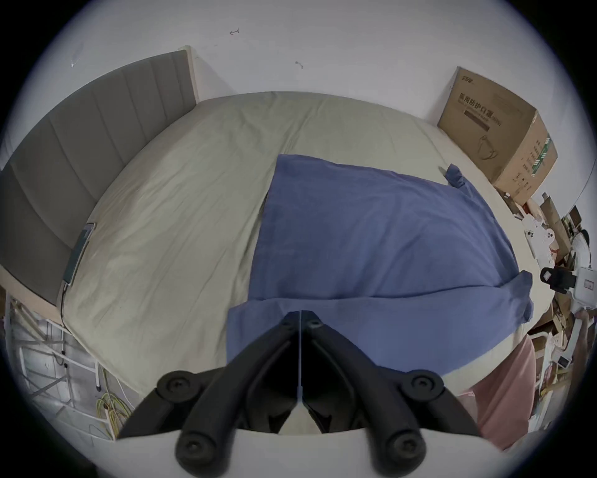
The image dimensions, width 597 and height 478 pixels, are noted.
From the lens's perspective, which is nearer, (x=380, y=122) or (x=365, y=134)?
(x=365, y=134)

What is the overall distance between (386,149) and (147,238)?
57.2cm

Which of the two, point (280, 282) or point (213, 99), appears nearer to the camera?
point (280, 282)

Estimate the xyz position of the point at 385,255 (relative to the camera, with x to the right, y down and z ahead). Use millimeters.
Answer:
(120, 22, 228)

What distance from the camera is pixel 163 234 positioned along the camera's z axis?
22.7 cm

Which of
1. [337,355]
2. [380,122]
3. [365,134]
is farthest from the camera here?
[380,122]

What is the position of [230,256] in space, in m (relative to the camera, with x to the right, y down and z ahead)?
(-0.087, 0.022, 0.214)

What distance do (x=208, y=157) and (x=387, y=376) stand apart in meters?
0.45

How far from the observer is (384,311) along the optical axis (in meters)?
0.18

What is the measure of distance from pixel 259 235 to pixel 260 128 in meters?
0.36

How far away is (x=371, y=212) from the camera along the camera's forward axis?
0.886ft

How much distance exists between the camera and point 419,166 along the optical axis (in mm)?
376

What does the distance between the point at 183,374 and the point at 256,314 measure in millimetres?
128

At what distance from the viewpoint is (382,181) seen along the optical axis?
31.8 centimetres

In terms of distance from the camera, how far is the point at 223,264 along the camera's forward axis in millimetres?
208

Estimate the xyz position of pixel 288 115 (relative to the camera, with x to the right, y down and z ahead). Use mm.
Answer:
(-35, -402, 483)

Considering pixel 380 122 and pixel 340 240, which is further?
pixel 380 122

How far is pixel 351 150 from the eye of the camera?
37.5 centimetres

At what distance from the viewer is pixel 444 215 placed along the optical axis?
11.23 inches

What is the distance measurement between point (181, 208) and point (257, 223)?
14.6cm

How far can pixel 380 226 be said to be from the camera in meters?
0.26

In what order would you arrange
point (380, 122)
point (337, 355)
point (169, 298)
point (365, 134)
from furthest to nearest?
point (380, 122), point (365, 134), point (169, 298), point (337, 355)

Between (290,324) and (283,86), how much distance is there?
41.97 inches
